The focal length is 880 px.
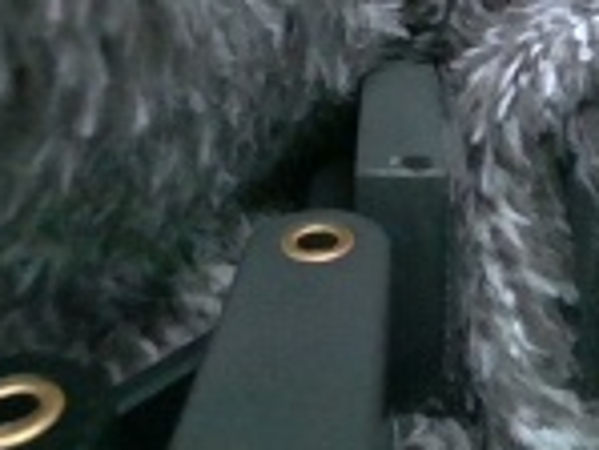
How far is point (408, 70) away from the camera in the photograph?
10.6 centimetres

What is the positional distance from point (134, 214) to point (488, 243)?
3.5cm

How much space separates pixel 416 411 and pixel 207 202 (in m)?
0.030

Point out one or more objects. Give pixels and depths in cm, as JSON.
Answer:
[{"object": "shaggy grey knitted scarf", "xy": [548, 10], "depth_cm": 9.3}]

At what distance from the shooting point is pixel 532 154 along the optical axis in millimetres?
91

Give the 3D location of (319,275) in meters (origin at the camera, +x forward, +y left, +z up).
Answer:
(0.074, -0.002, -0.004)

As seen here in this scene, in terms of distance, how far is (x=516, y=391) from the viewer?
0.277 ft

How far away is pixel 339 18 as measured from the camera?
0.098m

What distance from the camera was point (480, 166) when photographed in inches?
3.59

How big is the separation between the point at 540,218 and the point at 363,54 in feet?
0.098

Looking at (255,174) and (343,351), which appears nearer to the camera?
(343,351)

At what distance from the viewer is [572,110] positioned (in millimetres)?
92

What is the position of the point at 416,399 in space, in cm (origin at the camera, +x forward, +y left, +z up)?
(9.0, -1.2, -1.8)

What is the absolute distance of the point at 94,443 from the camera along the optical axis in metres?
0.064

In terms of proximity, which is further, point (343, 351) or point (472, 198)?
point (472, 198)

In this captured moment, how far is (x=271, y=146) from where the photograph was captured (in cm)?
9.8
